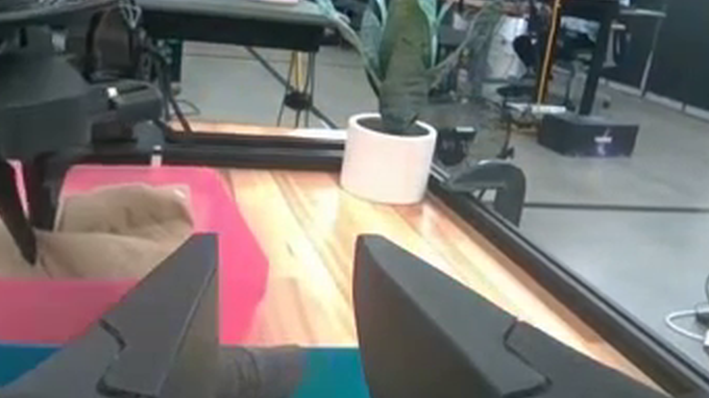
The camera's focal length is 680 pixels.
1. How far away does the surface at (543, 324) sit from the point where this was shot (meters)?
~0.555 meters
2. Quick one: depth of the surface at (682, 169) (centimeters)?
~426.6 centimeters
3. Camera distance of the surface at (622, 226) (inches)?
~128.7 inches
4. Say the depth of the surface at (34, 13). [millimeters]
~308 millimeters
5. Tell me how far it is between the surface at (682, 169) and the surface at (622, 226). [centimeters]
~124.6 centimeters
